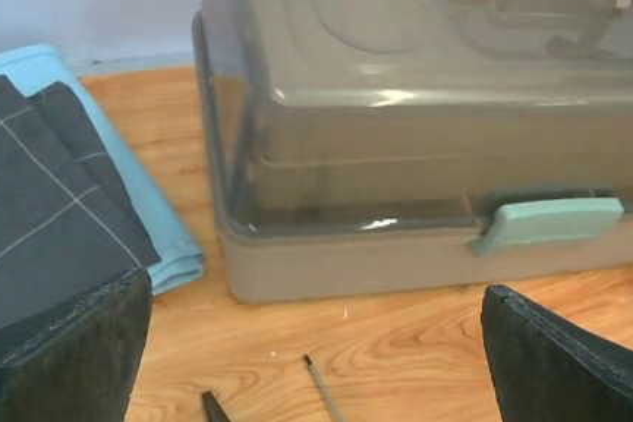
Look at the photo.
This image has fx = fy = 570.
Query: Estimate from the photo: is the pale blue-green latch within 20 centimeters of the gripper's fingertips in a straight line? Format: JSON
Result: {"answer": false}
Query: Is the claw hovering to the left of the toolbox at pixel column 446, row 104? Format: JSON
Result: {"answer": true}
Query: Toward the pale blue-green latch in the image: is the toolbox at pixel column 446, row 104 moved up or down? Format: JSON
Result: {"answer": "down"}
